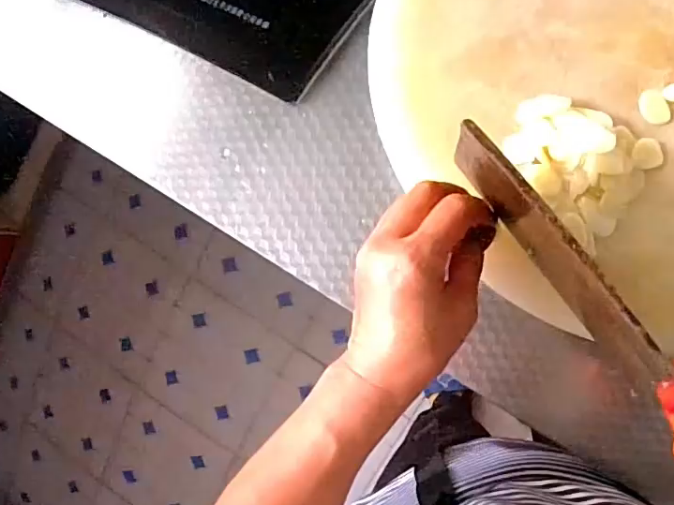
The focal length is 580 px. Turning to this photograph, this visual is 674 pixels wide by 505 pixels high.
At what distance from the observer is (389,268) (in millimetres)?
302

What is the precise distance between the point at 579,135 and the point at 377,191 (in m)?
0.147

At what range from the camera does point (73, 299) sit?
1430 mm

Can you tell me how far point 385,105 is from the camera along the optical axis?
0.386m

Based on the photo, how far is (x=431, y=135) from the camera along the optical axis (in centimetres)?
37.5

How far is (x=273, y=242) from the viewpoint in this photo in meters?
0.431

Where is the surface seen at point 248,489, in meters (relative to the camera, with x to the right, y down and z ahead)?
(-0.055, 0.131, 0.308)

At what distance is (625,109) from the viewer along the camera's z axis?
0.356m

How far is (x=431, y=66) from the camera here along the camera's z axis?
0.380 metres

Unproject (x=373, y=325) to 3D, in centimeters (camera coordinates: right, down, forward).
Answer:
(2.0, 4.0, 31.6)

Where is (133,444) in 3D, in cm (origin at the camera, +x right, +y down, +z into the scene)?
(-56.3, 46.6, 141.1)

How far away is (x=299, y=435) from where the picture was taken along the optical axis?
12.40 inches

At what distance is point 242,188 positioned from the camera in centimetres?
43.9
